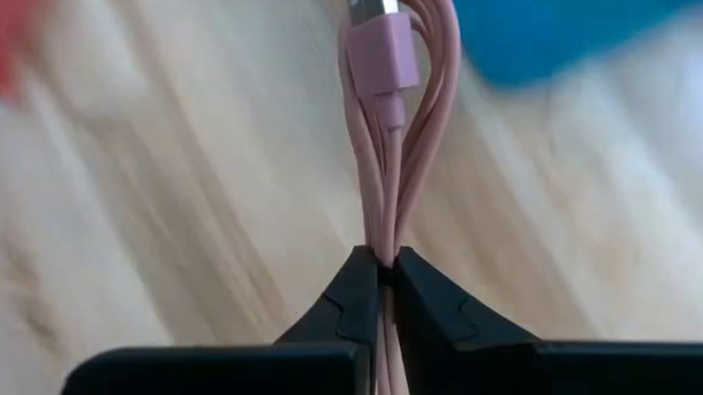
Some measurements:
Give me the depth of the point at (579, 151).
16.6 cm

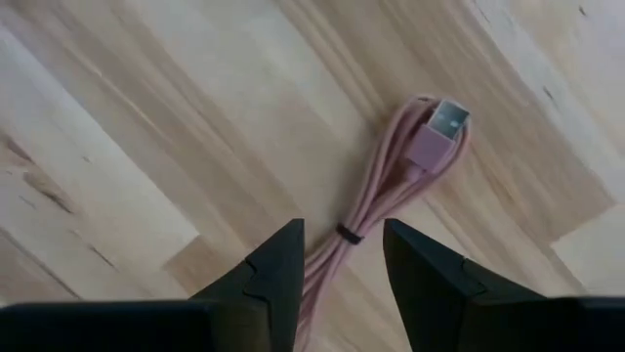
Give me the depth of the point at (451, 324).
6.3 cm

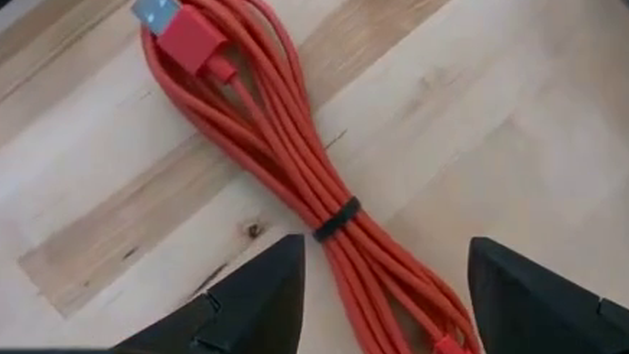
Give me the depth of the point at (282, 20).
17.2 cm

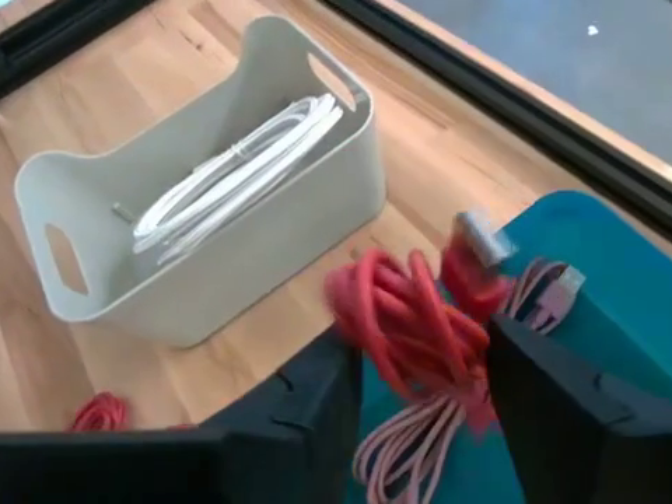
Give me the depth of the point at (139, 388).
29.4 cm

